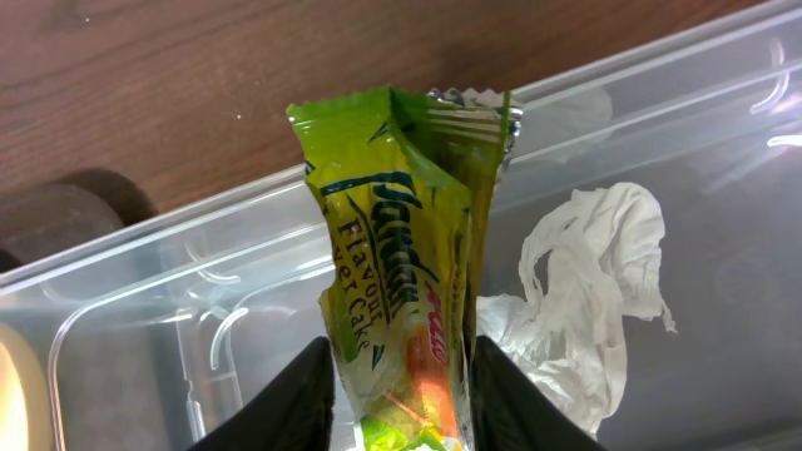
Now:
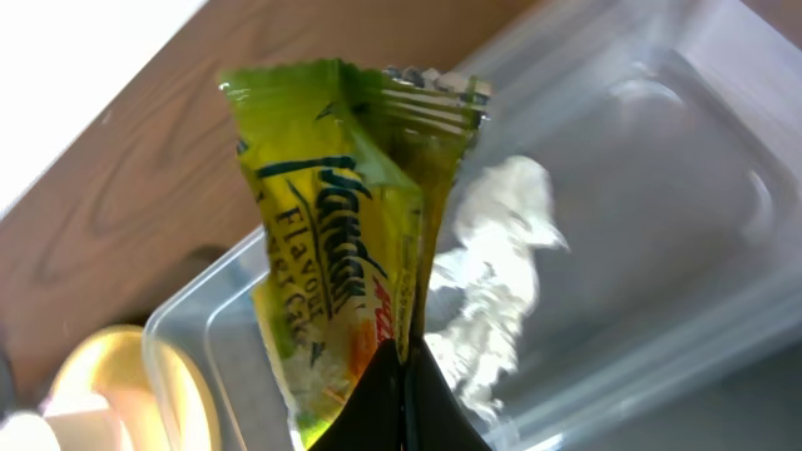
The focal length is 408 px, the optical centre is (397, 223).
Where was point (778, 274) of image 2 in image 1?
out of view
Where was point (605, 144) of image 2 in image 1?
[712, 185]
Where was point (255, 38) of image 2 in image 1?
out of view
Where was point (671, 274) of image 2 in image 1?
[762, 377]
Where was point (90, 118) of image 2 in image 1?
out of view
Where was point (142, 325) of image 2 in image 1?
out of view
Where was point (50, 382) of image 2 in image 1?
out of view
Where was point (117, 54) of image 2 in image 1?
out of view
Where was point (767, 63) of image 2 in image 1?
out of view
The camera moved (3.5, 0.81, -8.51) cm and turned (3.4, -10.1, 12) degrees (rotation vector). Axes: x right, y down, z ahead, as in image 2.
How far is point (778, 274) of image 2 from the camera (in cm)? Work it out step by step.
In image 1: out of view, so can't triangulate
Depth ~ 19.6 cm
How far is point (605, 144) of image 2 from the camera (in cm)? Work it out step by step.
In image 1: (712, 185)
Lens distortion: small
With the camera's turn undone = (712, 185) rotated by (-3.4, 10.1, -12) degrees = (826, 121)
Shift in x = 826 - 605 = 221 px
Pixels from centre = 826 - 397 = 429 px
Depth = (focal length * move right - pixels from centre * move ahead) / shift = (408 * 3.5 - 429 * (-8.51)) / 221 = (1428 - (-3650.79)) / 221 = 5078.79 / 221 = 23.0 cm
